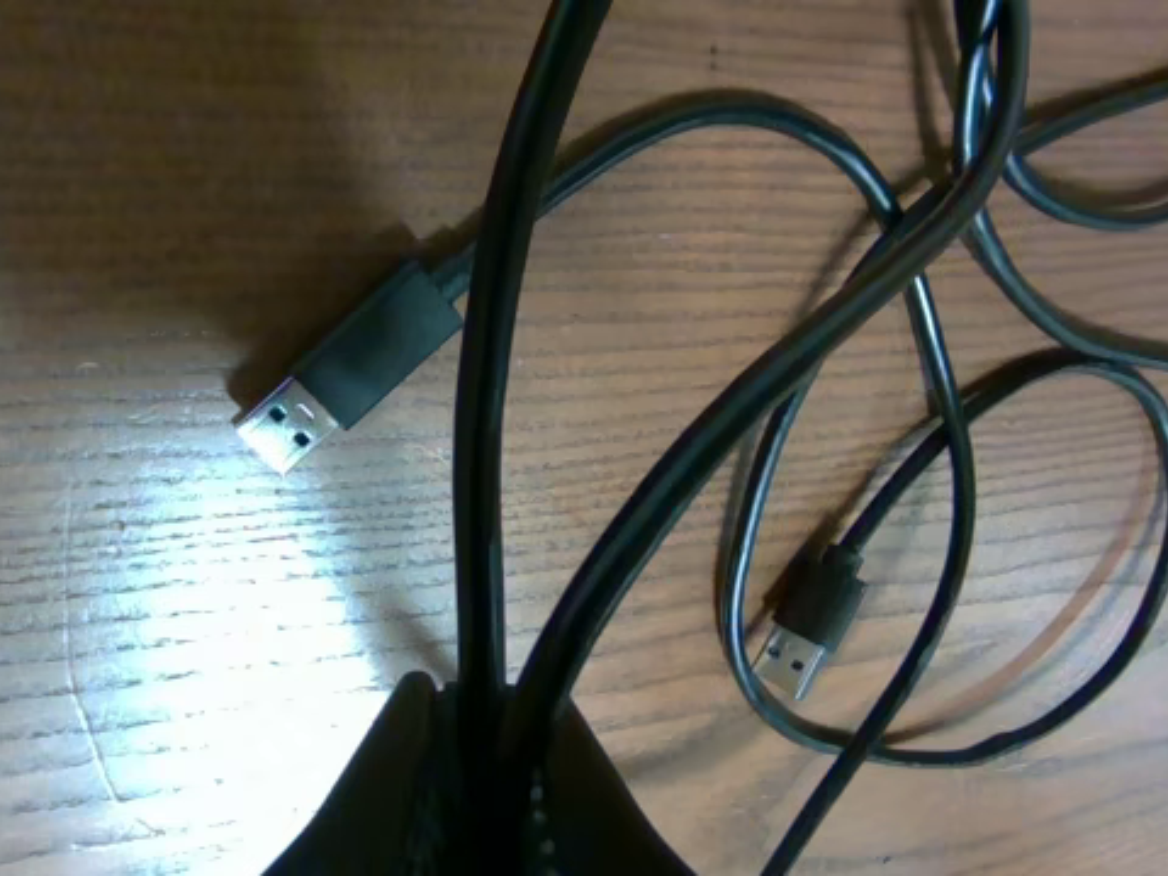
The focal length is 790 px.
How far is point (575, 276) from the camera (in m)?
0.143
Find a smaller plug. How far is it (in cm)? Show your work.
Pixel: (821, 599)
Edge pixels: (775, 685), (848, 550)
Size in pixels = sqrt((848 - 775)^2 + (685 - 550)^2) = 153 px
True size: about 3.8 cm
Distance from the camera = focal length * true size / size in pixels = 790 * 3.8 / 153 = 19.6 cm
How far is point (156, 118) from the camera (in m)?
0.114
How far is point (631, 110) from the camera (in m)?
0.137
